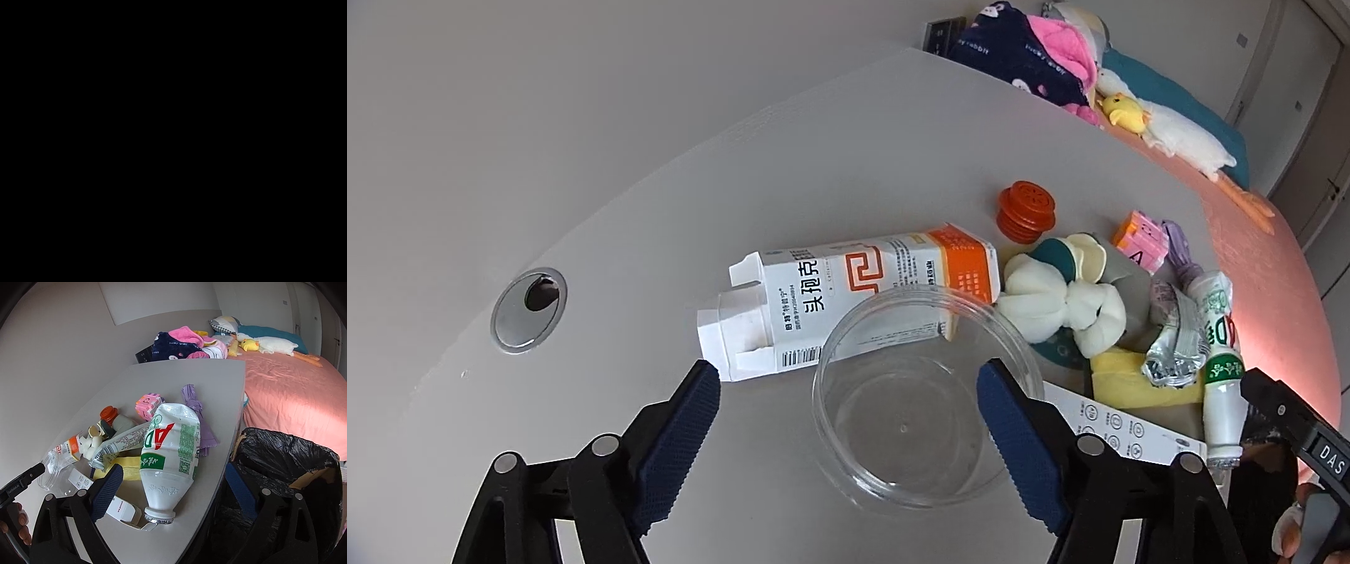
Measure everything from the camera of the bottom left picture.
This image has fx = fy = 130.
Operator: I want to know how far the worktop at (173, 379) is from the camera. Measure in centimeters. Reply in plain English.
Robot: The worktop at (173, 379) sits 33.3 cm from the camera.
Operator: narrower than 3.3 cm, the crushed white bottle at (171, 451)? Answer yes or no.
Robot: no
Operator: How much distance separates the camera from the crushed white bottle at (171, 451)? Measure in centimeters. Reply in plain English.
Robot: From the viewpoint of this photo, the crushed white bottle at (171, 451) is 13.6 cm away.
